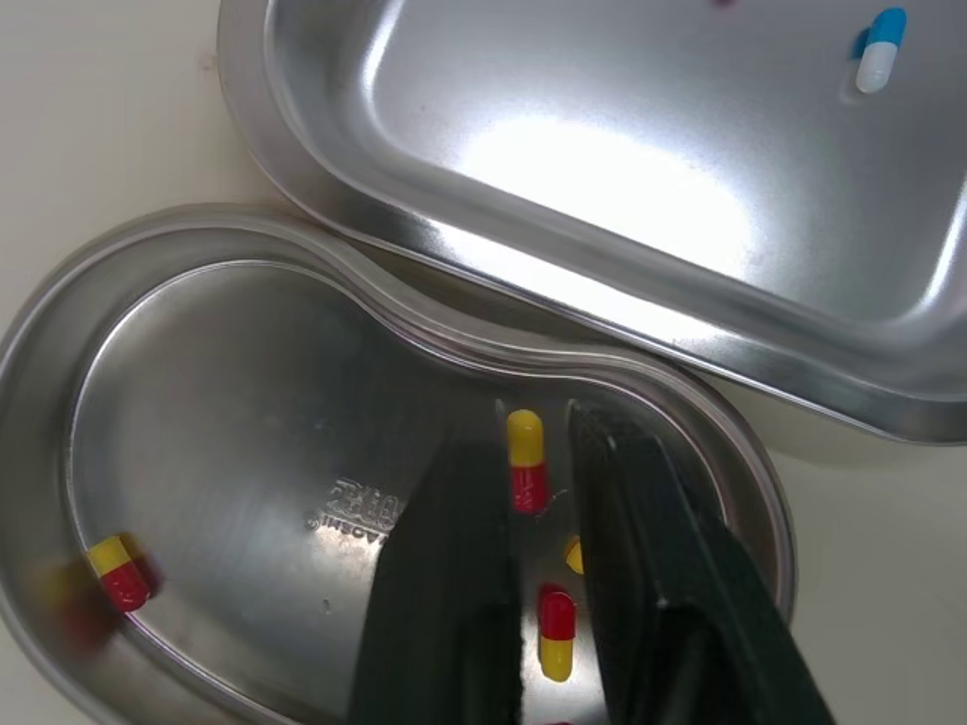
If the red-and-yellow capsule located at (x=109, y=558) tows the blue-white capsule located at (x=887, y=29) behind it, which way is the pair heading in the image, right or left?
left

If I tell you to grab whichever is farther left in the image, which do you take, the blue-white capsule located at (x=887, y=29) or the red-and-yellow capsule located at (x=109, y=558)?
the red-and-yellow capsule

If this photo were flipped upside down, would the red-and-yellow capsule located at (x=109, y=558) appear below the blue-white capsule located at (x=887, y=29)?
no

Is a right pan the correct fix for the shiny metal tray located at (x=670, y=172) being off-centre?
yes

